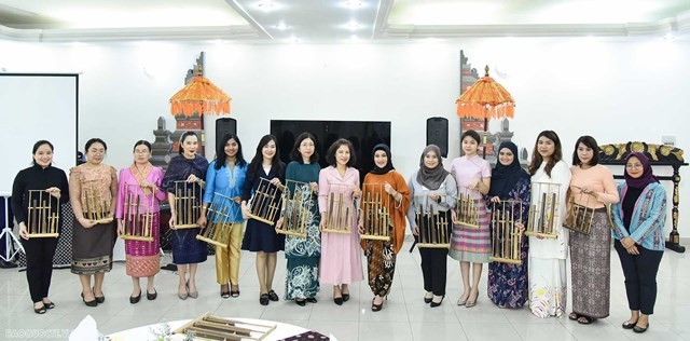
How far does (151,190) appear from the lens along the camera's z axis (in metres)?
4.36

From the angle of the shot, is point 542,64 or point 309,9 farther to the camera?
point 542,64

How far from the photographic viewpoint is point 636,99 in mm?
7156

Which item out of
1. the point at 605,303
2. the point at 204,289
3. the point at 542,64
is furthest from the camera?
the point at 542,64

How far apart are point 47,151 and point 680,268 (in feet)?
22.1

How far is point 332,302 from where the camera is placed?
4469mm

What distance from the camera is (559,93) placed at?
716cm

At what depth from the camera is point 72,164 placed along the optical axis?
561 cm

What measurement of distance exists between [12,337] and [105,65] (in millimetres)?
4720

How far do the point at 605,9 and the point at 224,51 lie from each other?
515 centimetres

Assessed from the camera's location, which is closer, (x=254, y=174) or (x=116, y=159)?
(x=254, y=174)

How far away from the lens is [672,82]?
7133 mm

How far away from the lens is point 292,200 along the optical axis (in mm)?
4203

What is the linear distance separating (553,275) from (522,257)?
285mm

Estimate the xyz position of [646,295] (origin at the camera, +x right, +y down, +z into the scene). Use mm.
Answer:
(2209, 913, 3725)

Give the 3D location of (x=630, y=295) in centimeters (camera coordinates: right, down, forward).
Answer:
(215, 94, 382)

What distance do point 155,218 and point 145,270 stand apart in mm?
465

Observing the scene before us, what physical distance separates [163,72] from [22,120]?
216 cm

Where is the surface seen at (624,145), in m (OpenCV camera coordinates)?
(3.78, -0.34, 6.86)

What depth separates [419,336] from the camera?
12.3ft

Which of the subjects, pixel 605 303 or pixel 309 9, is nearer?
pixel 605 303

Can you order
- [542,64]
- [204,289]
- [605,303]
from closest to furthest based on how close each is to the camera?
1. [605,303]
2. [204,289]
3. [542,64]

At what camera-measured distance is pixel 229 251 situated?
15.0ft
